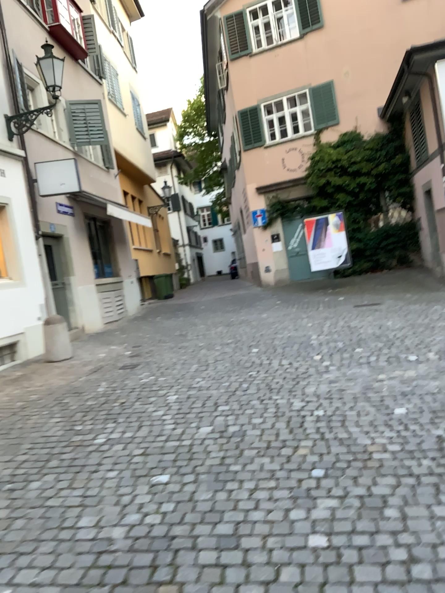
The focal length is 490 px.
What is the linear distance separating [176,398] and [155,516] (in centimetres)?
197

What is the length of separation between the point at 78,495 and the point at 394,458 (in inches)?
73.2

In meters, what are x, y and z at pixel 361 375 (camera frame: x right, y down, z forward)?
(1.33, 0.81, 4.70)

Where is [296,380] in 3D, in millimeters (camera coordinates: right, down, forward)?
(716, 856, 4707)

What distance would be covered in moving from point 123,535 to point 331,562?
1010 mm

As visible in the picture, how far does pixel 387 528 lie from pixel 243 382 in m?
2.61

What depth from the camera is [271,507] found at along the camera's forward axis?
2.52 meters

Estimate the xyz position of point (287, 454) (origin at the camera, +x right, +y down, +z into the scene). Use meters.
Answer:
(0.42, 1.04, 3.13)

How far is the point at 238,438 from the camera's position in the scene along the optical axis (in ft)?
11.4

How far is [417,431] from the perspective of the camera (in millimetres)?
3307

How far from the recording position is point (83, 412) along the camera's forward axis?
14.3 feet

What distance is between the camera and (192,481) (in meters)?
2.89

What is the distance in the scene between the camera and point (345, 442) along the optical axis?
10.6ft

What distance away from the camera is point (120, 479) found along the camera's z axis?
3020mm

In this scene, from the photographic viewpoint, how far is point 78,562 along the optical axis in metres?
2.25

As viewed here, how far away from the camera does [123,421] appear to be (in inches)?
159
